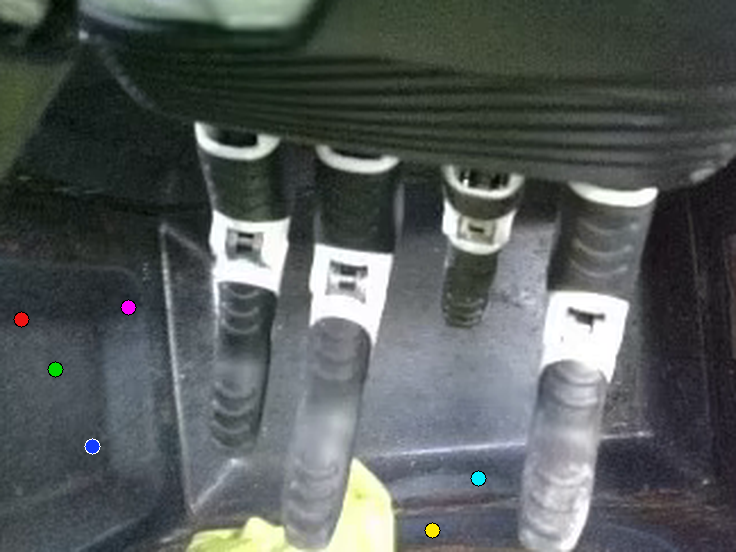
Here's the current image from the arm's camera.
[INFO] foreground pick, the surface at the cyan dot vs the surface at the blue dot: surface at the blue dot
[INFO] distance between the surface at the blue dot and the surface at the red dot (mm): 90
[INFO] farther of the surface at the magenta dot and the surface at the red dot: surface at the magenta dot
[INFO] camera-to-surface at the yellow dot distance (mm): 439
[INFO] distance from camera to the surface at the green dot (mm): 396
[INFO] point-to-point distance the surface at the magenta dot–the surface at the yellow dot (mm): 213
